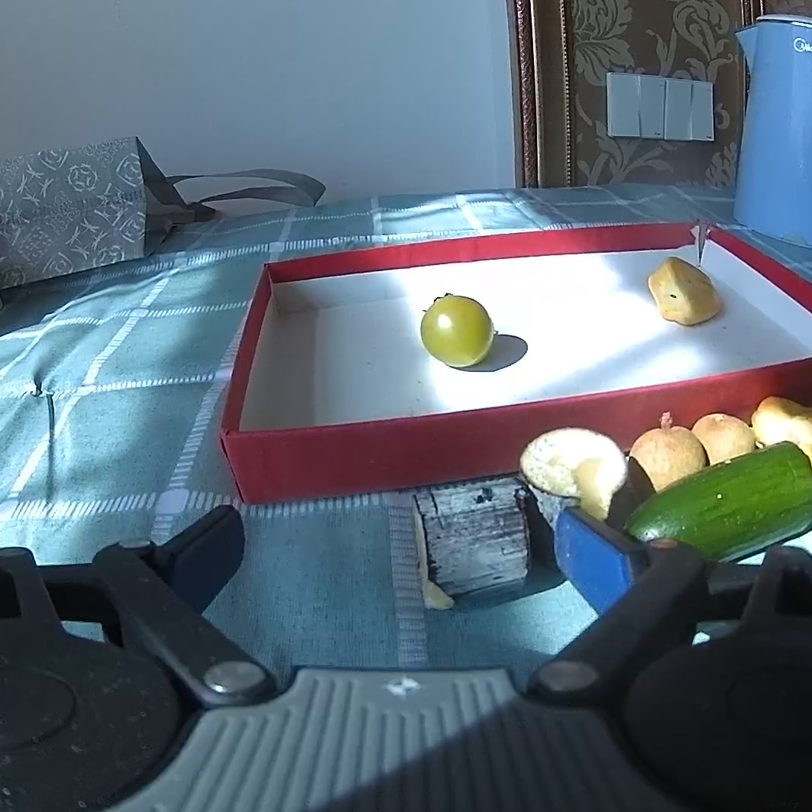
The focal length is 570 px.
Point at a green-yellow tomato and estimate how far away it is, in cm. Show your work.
Position in the image: (455, 331)
Opposite edges: (421, 319), (492, 343)
Size in pixels = √((492 − 421)² + (343 − 319)²) = 75 px
Physical size ≈ 3.6 cm
Depth = focal length × physical size / size in pixels = 570 × 3.6 / 75 = 27.4 cm
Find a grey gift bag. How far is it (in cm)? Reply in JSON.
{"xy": [39, 211], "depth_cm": 45.6}
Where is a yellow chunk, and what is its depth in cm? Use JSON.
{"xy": [803, 429], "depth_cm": 17.2}
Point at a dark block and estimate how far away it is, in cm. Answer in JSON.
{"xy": [473, 538], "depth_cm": 15.2}
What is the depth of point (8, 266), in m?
0.450
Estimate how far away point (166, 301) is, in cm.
40.8
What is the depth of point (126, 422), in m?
0.263
